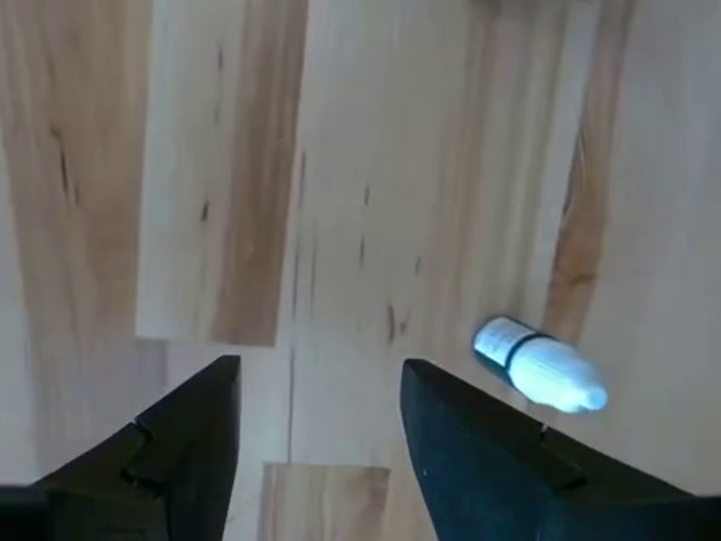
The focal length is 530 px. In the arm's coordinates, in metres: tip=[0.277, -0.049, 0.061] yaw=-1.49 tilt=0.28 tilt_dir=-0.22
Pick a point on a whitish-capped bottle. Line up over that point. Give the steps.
Whitish-capped bottle: at (539, 366)
Where the gripper would land: (299, 338)
Error right in the picture ≈ 0.063 m
Error up in the picture ≈ -0.004 m
Picture right, in the arm's axes = (cos(yaw), sin(yaw)) = (cos(-1.49), sin(-1.49)) = (0.081, -0.997)
Picture up, in the arm's axes = (-sin(yaw), cos(yaw)) = (0.997, 0.081)
Move = error right × picture right + error up × picture up = 0.063 × (0.081, -0.997) + (-0.004) × (0.997, 0.081) = (0.001, -0.063) m
Goal = tip + move = (0.277, -0.049) + (0.001, -0.063) = (0.278, -0.112) m
Distance to move = √(0.001² + (-0.063)²) = 0.063 m
Already lined up (within 0.02 m)? 0.063 ≥ 0.02, so no
